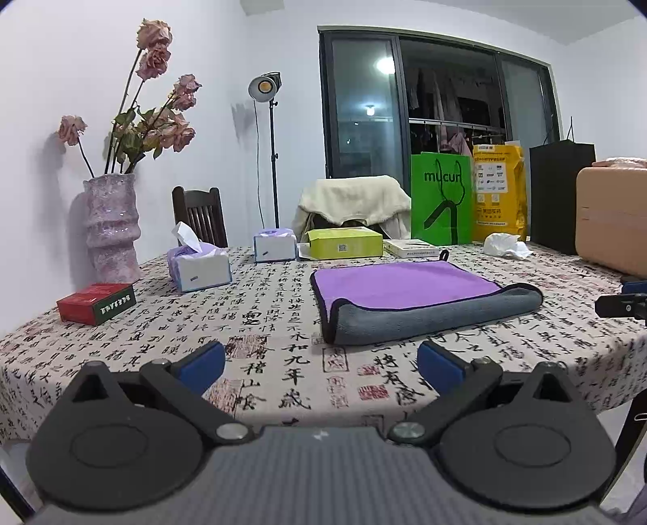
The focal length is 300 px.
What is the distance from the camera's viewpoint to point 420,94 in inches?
113.33

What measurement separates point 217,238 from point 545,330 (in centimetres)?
136.6

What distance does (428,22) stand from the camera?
6.095ft

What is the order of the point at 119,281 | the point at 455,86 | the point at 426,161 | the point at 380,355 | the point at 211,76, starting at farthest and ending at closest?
the point at 455,86, the point at 211,76, the point at 426,161, the point at 119,281, the point at 380,355

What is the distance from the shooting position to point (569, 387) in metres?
0.063

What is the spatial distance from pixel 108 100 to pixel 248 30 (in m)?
2.014

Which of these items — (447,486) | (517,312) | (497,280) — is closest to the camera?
(447,486)

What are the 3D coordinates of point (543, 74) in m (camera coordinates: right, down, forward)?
(2.277, -2.009, 1.972)

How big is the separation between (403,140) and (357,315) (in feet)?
7.473

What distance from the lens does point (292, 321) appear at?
1.206 feet

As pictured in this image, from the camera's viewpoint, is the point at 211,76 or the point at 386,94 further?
the point at 386,94

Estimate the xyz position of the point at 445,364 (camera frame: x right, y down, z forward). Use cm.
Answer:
(4.9, 3.8, 10.9)

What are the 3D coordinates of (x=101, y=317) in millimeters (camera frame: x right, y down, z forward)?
(-324, 70, 354)

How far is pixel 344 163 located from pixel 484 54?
6.090 feet

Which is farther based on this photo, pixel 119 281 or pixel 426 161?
pixel 426 161

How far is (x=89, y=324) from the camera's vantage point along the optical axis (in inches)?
13.59

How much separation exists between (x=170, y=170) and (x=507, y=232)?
117.5 centimetres

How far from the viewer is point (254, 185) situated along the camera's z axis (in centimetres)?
198.2

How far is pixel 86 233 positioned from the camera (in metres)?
0.499

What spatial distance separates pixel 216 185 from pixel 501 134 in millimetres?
3147

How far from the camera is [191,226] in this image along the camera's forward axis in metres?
1.114

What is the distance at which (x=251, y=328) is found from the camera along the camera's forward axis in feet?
1.144

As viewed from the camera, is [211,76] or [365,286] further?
[211,76]
